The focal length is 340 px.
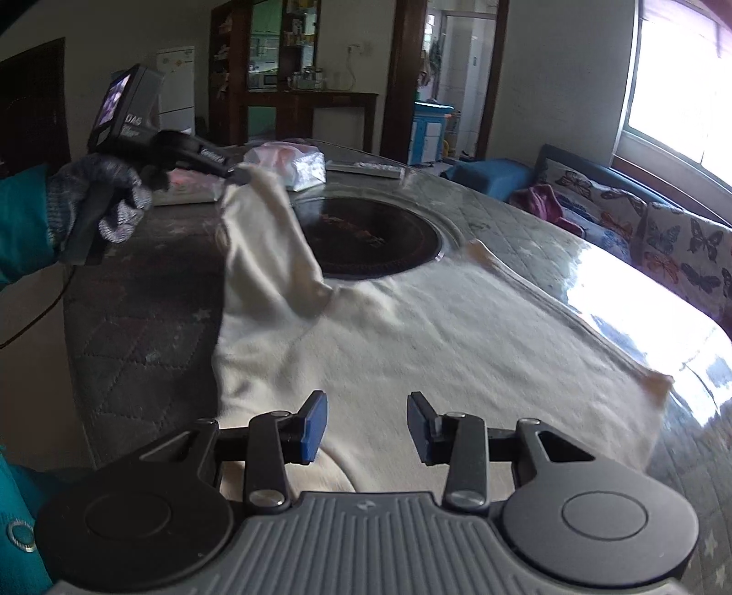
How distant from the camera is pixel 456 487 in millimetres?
60

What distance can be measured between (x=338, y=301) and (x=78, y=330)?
9.94 inches

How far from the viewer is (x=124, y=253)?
339 mm

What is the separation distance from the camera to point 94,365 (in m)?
0.21

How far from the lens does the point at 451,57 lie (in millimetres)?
3087

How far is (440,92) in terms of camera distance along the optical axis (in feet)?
10.98

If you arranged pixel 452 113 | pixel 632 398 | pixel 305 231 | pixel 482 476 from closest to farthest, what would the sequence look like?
pixel 482 476, pixel 632 398, pixel 305 231, pixel 452 113

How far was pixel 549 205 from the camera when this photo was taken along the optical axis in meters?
1.31

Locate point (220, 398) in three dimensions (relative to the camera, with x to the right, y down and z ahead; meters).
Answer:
(-0.095, 0.052, 0.201)

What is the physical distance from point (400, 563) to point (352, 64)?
2852mm

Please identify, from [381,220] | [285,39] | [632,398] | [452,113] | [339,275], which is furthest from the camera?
[452,113]

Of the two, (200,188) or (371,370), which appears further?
(200,188)

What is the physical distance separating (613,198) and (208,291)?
5.864 feet

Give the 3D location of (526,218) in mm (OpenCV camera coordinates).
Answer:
(284, -178, 541)

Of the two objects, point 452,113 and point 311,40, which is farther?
point 452,113

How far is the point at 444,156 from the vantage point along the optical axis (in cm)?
365.6

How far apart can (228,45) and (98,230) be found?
14.054ft

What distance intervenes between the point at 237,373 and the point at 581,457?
0.674 feet

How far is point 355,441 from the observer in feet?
0.62

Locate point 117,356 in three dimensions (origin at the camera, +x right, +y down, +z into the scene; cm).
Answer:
(-20.2, 3.1, 22.0)

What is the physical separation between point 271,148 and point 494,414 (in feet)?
1.68

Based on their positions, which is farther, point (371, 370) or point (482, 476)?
point (371, 370)

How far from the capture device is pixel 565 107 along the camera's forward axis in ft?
4.56
